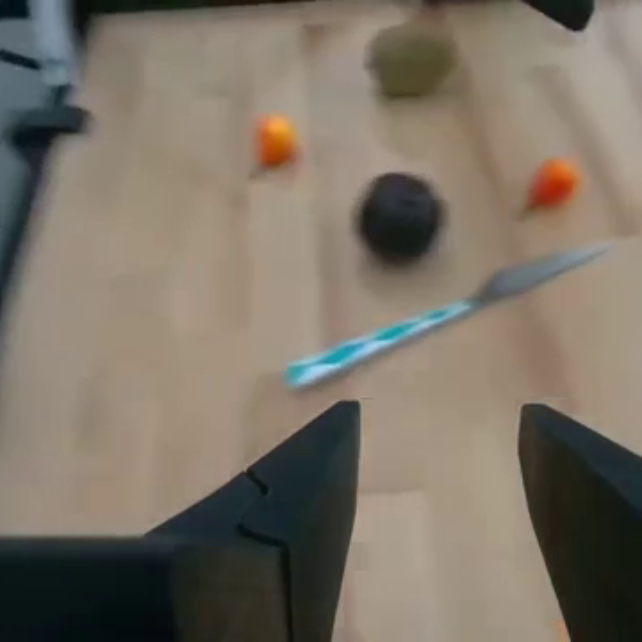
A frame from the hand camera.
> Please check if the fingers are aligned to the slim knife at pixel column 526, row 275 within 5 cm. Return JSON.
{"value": false}
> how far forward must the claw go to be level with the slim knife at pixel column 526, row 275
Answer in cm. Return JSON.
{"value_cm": 27}
